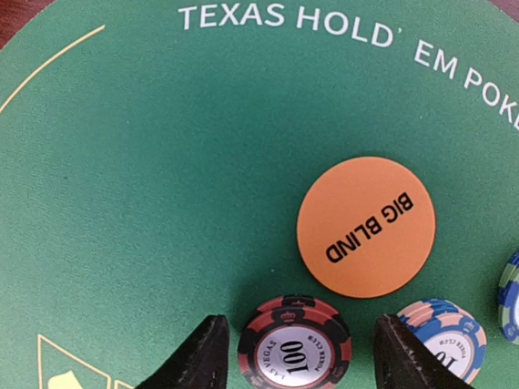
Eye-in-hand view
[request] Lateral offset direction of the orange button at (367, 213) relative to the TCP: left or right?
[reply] Easy: right.
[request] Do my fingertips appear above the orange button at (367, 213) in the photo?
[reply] No.
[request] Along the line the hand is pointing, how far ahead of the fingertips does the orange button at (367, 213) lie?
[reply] Around 2.4 centimeters forward.
